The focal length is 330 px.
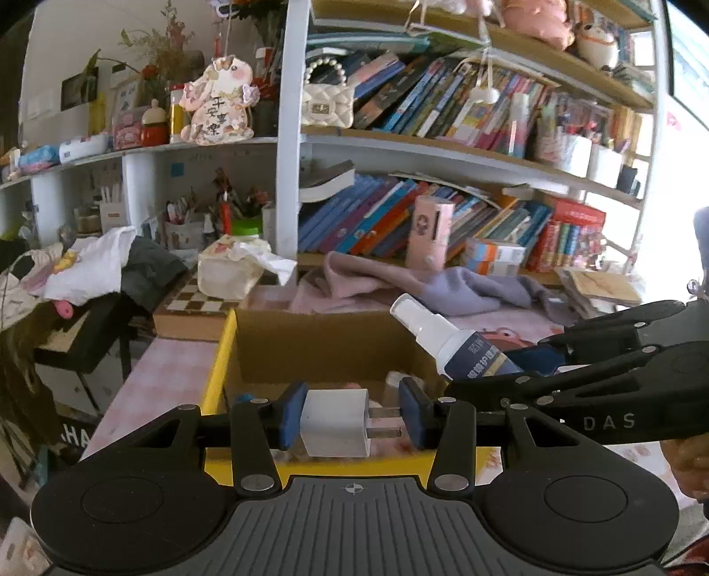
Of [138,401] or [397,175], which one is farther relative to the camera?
[397,175]

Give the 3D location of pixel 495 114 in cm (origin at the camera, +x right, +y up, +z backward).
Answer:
(31.3, 43.1, -60.6)

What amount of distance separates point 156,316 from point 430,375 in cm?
42.3

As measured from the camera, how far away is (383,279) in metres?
0.622

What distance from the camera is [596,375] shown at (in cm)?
10.6

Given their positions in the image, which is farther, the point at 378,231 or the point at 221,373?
the point at 378,231

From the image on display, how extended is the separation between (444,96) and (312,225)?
1.364 ft

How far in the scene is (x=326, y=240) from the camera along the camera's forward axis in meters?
0.735

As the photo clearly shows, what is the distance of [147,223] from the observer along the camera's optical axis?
28.15 inches

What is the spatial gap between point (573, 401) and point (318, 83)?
0.655 m

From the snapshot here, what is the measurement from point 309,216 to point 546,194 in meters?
0.651

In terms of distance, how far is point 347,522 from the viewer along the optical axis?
1.95 inches

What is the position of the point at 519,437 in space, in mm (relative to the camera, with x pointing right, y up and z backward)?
(42, -34, -73)

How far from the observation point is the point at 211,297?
512 mm

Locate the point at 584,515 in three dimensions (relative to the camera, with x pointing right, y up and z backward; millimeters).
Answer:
(43, -39, -41)

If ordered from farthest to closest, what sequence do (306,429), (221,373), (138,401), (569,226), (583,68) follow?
(569,226)
(583,68)
(138,401)
(221,373)
(306,429)

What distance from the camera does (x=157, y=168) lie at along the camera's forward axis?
731mm

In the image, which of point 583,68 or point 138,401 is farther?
point 583,68

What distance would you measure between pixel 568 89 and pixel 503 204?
0.377 meters

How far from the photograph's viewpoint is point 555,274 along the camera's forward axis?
80.7cm

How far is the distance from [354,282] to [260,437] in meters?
0.531

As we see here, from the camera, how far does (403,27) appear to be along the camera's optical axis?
473 mm

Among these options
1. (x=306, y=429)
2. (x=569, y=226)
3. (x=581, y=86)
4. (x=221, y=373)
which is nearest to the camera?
(x=306, y=429)
